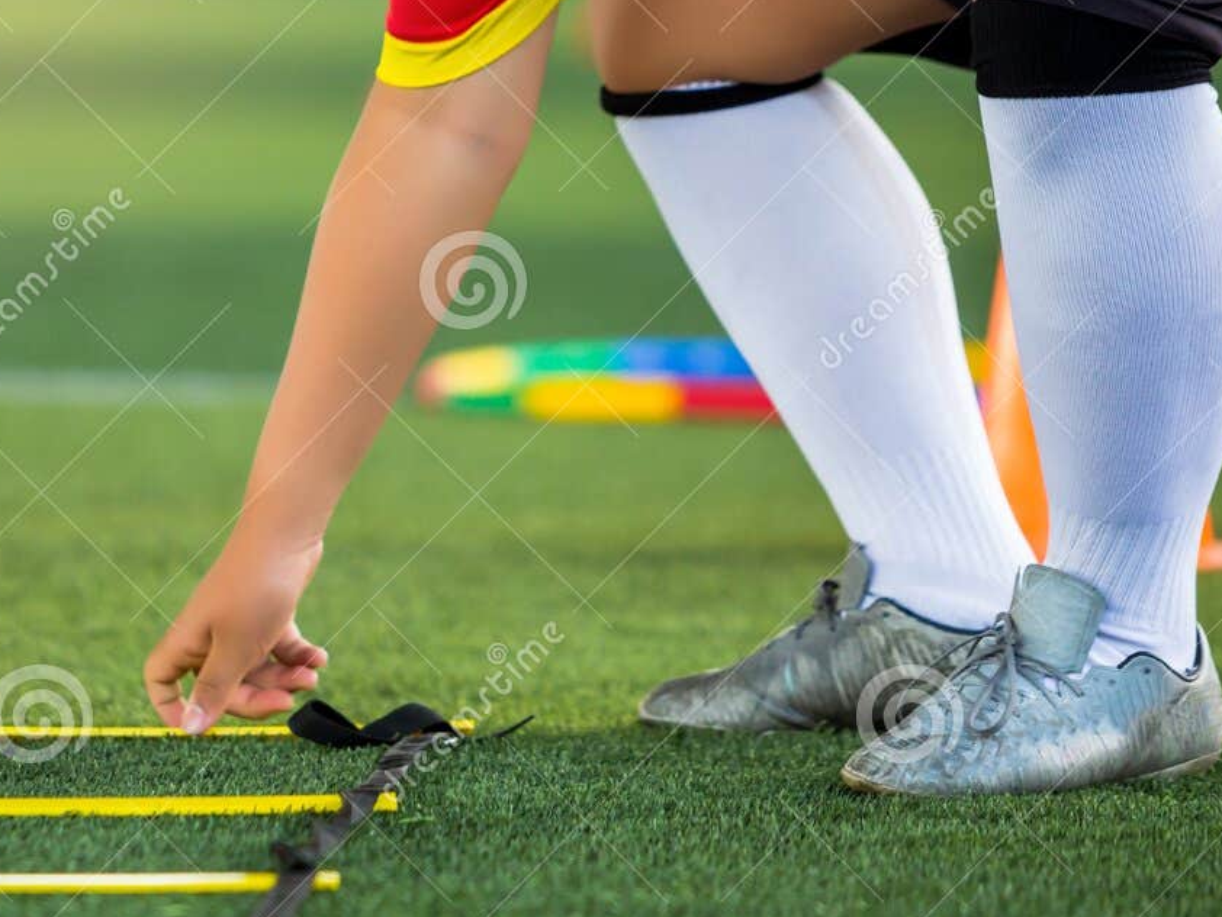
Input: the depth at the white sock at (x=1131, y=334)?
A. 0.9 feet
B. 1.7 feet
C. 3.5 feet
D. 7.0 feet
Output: D
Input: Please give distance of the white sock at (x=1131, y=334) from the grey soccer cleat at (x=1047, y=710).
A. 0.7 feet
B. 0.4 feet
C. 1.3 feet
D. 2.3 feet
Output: A
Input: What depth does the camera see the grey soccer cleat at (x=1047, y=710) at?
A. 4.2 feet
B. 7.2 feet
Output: B
